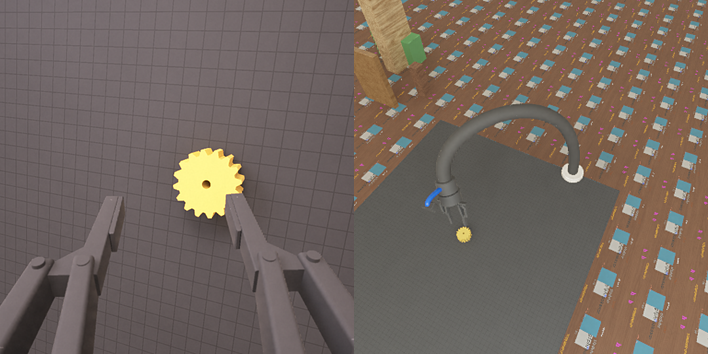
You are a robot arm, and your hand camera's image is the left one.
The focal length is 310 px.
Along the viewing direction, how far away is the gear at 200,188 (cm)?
22.5 centimeters.

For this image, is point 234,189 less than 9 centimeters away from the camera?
No.

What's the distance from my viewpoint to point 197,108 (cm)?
24.1 centimeters.

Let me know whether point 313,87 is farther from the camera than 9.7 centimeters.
Yes.

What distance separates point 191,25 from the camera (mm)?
233 millimeters.

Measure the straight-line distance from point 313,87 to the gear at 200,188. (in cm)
10.5 centimeters.

